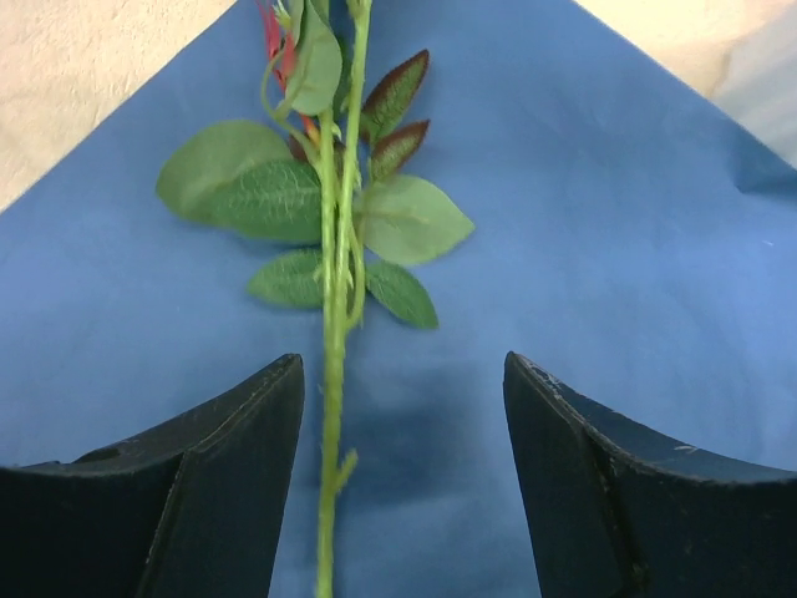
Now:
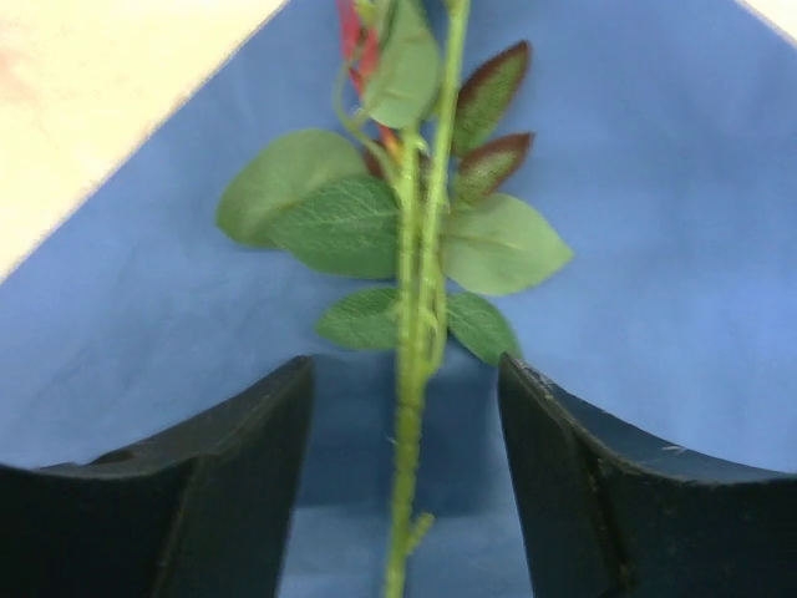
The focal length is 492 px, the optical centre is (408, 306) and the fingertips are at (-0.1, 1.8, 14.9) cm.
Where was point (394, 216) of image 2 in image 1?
[315, 191]
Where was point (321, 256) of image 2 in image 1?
[252, 225]
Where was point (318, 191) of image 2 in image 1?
[248, 172]
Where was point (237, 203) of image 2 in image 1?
[176, 177]
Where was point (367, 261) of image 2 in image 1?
[292, 229]
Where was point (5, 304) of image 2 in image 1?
out of view
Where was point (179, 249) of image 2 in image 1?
[123, 225]
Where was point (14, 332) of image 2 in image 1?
out of view
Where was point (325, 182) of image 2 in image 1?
[254, 165]
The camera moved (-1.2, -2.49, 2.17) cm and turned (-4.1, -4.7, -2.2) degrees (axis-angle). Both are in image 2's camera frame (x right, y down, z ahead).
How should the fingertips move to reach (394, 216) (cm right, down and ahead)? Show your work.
In image 1: (315, 191)
Lens distortion: small
Without the rotation = (315, 191) rotated by (4.1, 4.7, 2.2) degrees = (360, 152)
Shift in y = 152 - 216 = -64 px
Pixels from centre = 152 - 306 = -154 px
Depth = (focal length * move down - pixels from centre * move ahead) / shift = (492 * (-2.49) - (-154) * 2.17) / (-64) = (-1225.08 - (-334.18)) / (-64) = -890.9 / (-64) = 13.9 cm
Right of the camera = (x - centre x) * depth / focal length = (394 - 408) * 13.9 / 492 = -0.4 cm
Down from the camera = (y - centre y) * depth / focal length = (216 - 306) * 13.9 / 492 = -2.5 cm
Offset = (right, down, depth) - fingertips = (-0.4, -2.5, 13.9) - (-0.1, 1.8, 14.9) = (-0.3, -4.3, -1.0) cm
If I closed now, would that point be between the fingertips? no
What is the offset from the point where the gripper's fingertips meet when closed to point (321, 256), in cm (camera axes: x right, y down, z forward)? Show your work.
In image 1: (252, 225)
Lens distortion: small
Without the rotation = (252, 225) rotated by (4.1, 4.7, 2.2) degrees = (297, 185)
Shift in y = 185 - 256 = -71 px
Pixels from centre = 185 - 306 = -121 px
Depth = (focal length * move down - pixels from centre * move ahead) / shift = (492 * (-2.49) - (-121) * 2.17) / (-71) = (-1225.08 - (-262.57)) / (-71) = -962.51 / (-71) = 13.6 cm
Right of the camera = (x - centre x) * depth / focal length = (321 - 408) * 13.6 / 492 = -2.4 cm
Down from the camera = (y - centre y) * depth / focal length = (256 - 306) * 13.6 / 492 = -1.4 cm
Offset = (right, down, depth) - fingertips = (-2.4, -1.4, 13.6) - (-0.1, 1.8, 14.9) = (-2.3, -3.2, -1.3) cm
If I closed now, would that point be between the fingertips? no
